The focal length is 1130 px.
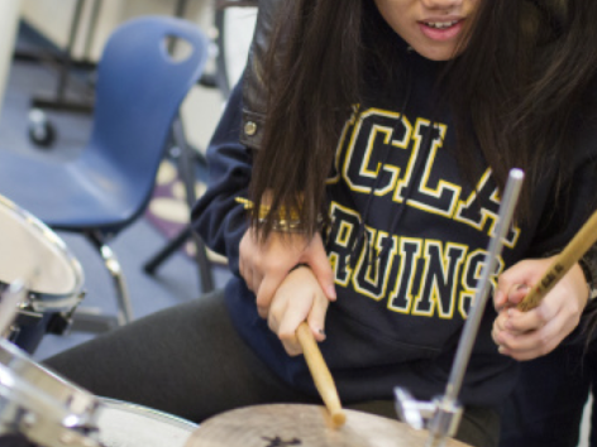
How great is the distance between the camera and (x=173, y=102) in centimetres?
244

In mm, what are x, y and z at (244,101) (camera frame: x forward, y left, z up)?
(1549, 74, 168)

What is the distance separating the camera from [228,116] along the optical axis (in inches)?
64.0

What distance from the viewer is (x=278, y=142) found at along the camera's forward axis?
56.8 inches

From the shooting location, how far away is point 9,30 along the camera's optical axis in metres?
3.23

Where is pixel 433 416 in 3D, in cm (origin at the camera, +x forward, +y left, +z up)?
(104, -12, -18)

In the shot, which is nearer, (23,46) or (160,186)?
(160,186)

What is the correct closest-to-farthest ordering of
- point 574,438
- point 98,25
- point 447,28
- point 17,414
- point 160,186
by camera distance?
point 17,414 → point 447,28 → point 574,438 → point 160,186 → point 98,25

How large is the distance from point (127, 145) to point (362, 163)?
1188 millimetres

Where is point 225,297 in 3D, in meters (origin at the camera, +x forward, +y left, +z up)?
(1.65, 0.11, -0.11)

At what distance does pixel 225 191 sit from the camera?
1625 mm

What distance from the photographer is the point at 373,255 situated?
150 cm

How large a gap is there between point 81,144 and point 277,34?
9.27ft

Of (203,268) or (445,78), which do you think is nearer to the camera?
(445,78)

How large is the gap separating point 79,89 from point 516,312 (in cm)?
385

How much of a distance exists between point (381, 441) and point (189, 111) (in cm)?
343

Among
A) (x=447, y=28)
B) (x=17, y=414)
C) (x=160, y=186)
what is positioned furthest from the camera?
(x=160, y=186)

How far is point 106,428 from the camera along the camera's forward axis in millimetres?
1417

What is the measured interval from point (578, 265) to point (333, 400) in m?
0.48

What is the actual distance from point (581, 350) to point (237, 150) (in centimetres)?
60

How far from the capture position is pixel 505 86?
1.45 meters

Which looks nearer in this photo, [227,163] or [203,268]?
[227,163]

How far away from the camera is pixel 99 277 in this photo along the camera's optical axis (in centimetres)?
322
